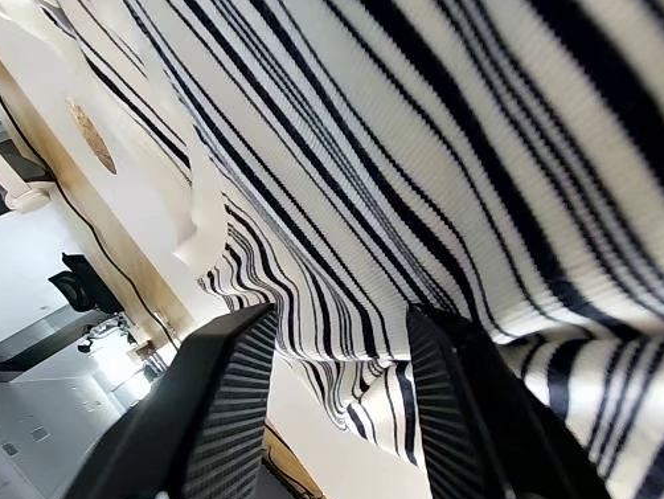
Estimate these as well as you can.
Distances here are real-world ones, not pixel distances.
Can you measure the spot at (552, 168) to the spot at (392, 103)? Answer in a sentence. I'd say 1.2 in.
Depth to the spot at (95, 466), please. Answer in a sentence. Its depth is about 2.1 in.
Camera distance of the spot at (541, 249)? Answer in a sentence. I'd estimate 2.7 in.
How do the spot at (552, 168) and the spot at (290, 162) compare, which is closer to the camera? Answer in a sentence. The spot at (552, 168) is the nearer one.
Along the viewing direction, how far away is the spot at (392, 103)? Answer in a sentence. The camera is 3.1 in from the spot at (392, 103).
Quick check: how far is the spot at (541, 249) from the spot at (544, 125)? Tell me briefly. Close to 0.8 in.
